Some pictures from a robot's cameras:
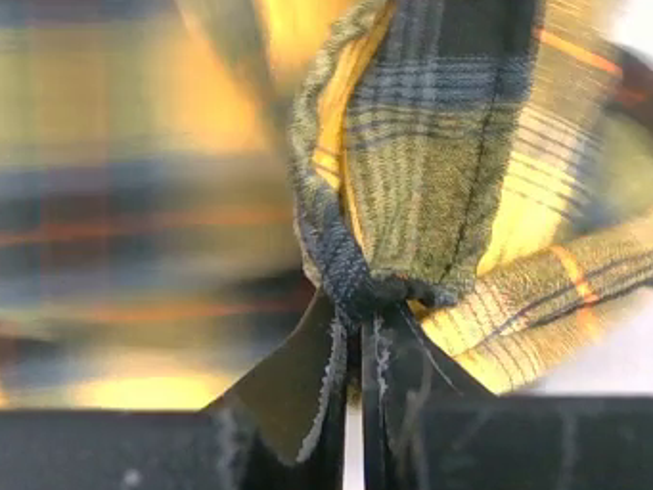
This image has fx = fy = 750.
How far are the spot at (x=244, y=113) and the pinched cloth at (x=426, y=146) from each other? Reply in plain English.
That's roughly 0.159m.

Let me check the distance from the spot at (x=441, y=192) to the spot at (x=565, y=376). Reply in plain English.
Roughly 0.187m in a straight line.

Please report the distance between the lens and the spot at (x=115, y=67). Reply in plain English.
Its depth is about 0.280m.

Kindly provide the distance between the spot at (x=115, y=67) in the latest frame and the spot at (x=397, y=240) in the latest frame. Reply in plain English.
0.190m or so.

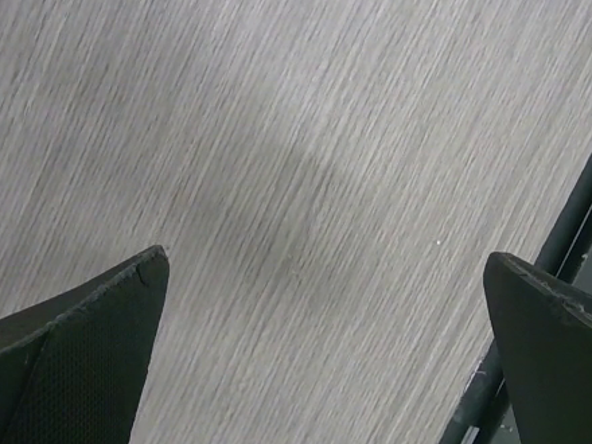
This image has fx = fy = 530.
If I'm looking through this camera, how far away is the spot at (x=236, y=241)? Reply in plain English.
Somewhere near 0.247m.

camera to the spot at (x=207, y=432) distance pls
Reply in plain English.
It's about 0.267m away.

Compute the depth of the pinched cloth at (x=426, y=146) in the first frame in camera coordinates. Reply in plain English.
That's 0.129m.

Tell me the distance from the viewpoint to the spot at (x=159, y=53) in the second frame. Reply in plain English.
0.222m or so.

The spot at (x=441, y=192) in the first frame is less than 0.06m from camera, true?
No.

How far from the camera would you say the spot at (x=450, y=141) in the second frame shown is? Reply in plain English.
0.252m from the camera.

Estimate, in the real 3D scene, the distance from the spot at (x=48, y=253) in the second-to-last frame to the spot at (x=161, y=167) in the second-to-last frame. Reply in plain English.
Somewhere around 0.052m.

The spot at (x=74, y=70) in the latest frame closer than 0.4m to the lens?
Yes.

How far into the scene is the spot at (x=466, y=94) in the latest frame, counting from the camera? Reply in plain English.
It's 0.248m away.

